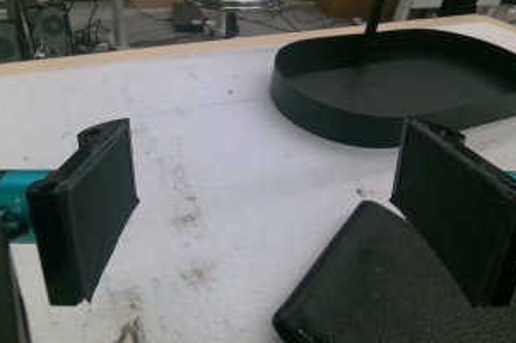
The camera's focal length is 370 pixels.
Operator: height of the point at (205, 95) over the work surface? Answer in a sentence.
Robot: Measured up from the work surface, the point at (205, 95) is at 0 mm.
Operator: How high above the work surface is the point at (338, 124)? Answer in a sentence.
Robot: Relative to the work surface, the height of the point at (338, 124) is 18 mm.
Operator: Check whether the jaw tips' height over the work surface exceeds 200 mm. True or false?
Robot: False.
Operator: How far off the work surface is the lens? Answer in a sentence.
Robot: The lens's height over the work surface is 174 mm.
